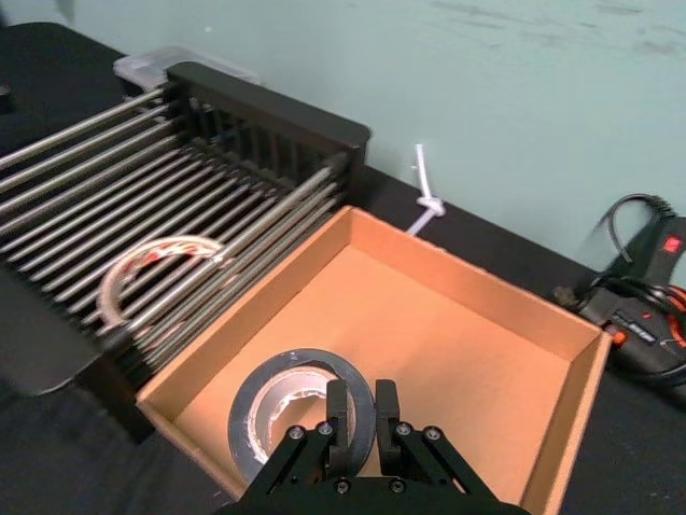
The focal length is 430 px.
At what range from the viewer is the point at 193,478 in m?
0.231

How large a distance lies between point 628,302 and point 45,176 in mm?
447

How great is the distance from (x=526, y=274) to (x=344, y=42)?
25.6 centimetres

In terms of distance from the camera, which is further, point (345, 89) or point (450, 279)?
point (345, 89)

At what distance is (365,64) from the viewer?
37.9 cm

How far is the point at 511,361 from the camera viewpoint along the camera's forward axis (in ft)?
0.936

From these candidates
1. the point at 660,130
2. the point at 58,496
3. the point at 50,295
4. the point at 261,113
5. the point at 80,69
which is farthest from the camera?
the point at 80,69

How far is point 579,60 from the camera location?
27.6 cm

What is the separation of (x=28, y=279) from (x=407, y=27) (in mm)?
345

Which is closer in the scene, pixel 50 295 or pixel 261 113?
pixel 50 295

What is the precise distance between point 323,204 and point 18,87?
0.501 m

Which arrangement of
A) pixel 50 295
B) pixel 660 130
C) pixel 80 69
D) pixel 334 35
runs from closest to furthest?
pixel 660 130 → pixel 50 295 → pixel 334 35 → pixel 80 69

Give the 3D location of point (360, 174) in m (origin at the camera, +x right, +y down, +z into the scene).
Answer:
(0.013, -0.064, 0.329)

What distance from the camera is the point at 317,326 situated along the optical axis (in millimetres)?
300

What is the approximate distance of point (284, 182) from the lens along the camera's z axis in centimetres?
38.0

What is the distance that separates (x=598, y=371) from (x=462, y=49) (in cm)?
24.2

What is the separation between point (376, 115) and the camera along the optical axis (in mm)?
404

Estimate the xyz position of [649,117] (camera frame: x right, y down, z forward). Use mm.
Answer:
(198, -90, 271)

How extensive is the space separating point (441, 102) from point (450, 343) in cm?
19.9

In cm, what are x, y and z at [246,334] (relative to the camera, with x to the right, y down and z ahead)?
(-6.5, 5.1, 28.2)

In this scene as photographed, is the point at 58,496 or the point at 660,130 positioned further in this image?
the point at 660,130

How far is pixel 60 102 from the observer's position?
527 millimetres

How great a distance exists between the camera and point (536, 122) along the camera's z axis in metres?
0.315
